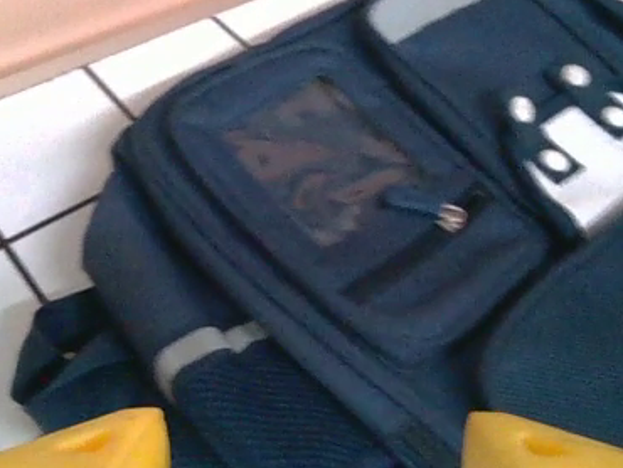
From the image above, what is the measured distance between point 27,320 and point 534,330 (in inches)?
8.87

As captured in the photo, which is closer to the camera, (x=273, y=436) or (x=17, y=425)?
(x=273, y=436)

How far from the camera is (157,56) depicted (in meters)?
0.431

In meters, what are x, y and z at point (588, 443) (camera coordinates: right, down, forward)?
(0.033, 0.025, 0.081)

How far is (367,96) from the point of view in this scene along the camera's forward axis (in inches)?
13.80

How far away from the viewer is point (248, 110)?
327 mm

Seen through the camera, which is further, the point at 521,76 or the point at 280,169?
the point at 521,76

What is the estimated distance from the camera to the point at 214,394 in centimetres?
24.0

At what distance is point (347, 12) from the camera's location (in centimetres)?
38.5

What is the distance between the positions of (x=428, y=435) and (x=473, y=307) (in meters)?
0.062

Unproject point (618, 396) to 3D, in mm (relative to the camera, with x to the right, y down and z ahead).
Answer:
(117, 62, 256)

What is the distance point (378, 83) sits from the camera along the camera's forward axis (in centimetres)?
35.8

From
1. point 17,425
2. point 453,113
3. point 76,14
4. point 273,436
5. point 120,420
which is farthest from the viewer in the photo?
point 76,14

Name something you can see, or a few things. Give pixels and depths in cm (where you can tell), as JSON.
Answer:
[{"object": "student bag", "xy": [441, 283], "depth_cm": 28.3}, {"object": "clear window pocket", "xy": [315, 157]}]

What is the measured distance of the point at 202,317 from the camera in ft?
0.853

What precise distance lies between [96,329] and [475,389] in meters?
0.163

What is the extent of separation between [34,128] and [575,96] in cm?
31.0

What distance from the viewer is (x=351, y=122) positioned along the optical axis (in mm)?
338
